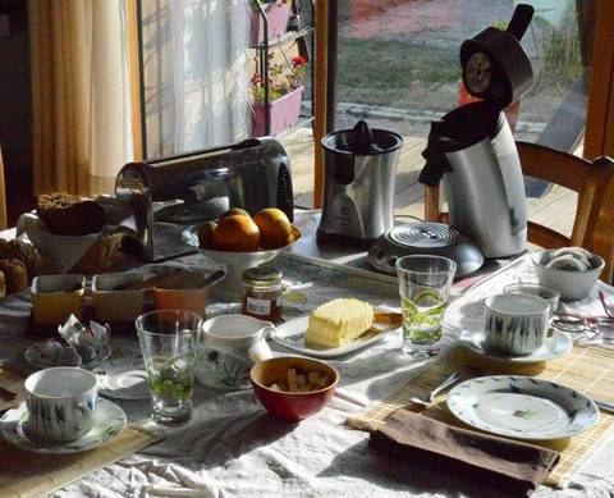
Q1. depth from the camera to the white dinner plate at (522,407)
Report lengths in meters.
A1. about 2.063 meters

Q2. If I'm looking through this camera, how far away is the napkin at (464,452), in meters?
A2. about 1.932 meters

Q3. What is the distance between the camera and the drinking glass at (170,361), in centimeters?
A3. about 202.1 centimeters

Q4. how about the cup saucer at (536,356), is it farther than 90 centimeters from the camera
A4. yes

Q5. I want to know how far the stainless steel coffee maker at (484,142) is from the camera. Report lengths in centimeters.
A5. about 252.4 centimeters

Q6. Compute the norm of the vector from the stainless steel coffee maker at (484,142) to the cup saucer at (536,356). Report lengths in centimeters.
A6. about 45.2 centimeters

